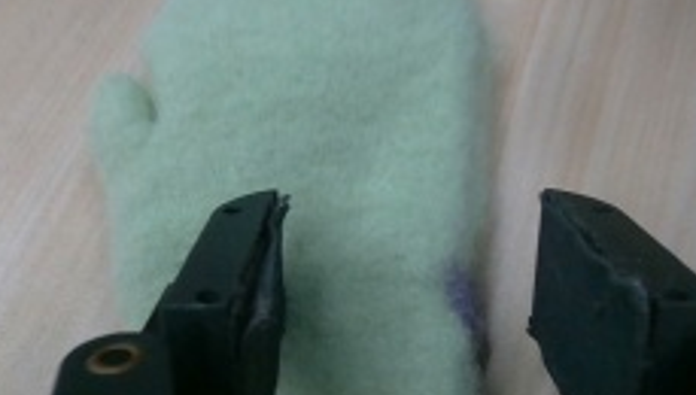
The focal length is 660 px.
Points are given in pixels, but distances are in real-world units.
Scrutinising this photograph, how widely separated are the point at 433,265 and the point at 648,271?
0.05 metres

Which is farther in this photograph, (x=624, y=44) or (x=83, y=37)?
(x=83, y=37)

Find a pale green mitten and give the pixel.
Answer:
[323, 180]

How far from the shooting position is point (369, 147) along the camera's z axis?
12.7cm

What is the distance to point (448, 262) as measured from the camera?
117mm

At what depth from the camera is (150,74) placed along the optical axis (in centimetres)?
15.0

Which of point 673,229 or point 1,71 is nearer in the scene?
point 673,229

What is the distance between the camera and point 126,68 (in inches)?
6.25

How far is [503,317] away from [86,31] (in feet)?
0.40

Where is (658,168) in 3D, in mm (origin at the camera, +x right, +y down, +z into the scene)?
(60, -6, 126)

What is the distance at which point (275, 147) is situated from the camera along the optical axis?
0.13m

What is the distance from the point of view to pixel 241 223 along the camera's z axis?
0.09m

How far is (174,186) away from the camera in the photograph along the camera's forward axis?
4.89 inches

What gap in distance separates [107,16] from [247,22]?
0.158 ft

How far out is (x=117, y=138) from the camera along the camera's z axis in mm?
143

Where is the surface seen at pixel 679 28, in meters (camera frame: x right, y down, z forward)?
(0.070, -0.036, 0.138)

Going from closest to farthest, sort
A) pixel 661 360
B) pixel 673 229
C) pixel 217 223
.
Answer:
1. pixel 661 360
2. pixel 217 223
3. pixel 673 229
